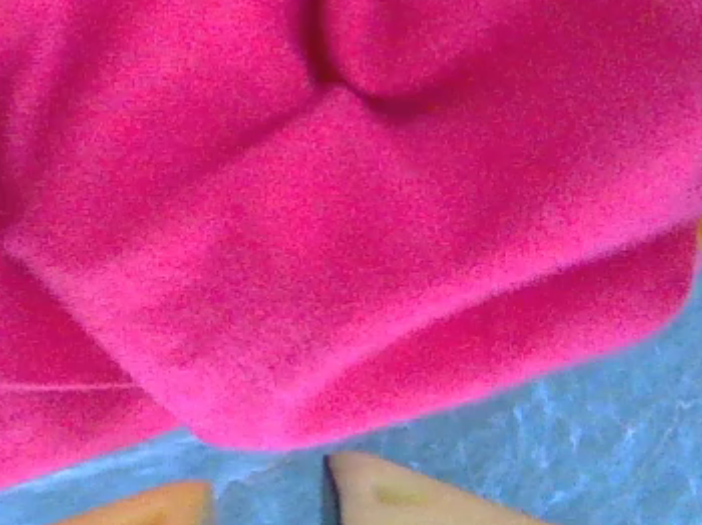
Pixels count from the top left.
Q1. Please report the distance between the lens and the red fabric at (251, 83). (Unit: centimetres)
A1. 13

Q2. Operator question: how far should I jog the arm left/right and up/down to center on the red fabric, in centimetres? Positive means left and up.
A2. [0, 3]

